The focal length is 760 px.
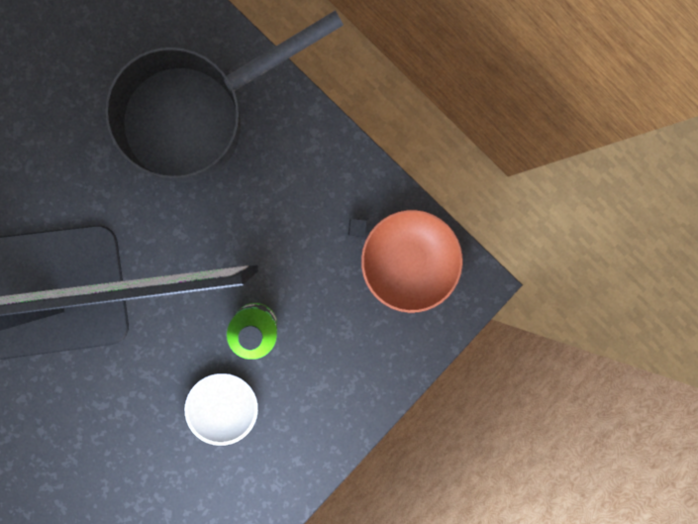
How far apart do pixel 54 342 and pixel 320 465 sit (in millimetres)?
416

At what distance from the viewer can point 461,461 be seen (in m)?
1.315

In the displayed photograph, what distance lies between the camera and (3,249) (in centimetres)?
107.1

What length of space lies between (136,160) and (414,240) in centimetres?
40.8

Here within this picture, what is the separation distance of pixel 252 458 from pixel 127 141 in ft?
1.604

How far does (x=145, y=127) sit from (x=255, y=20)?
3.339ft

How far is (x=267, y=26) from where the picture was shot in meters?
2.010

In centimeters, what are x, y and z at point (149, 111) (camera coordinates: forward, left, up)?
(109.1, 28.3, 21.3)

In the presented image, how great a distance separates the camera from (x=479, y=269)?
114.0 cm

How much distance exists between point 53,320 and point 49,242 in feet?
0.359

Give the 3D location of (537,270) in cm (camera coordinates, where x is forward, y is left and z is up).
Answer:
(208.4, -51.7, -2.5)

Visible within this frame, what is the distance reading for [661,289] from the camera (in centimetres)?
211.6

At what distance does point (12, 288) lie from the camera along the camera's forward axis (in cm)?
107.3

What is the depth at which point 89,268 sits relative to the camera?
108.1cm

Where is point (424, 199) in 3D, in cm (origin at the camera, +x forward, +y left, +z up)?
(113.1, -11.2, 9.2)

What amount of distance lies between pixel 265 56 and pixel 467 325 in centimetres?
48.2

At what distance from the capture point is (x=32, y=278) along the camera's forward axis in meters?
1.075

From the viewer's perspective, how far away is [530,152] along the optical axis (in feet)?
5.851
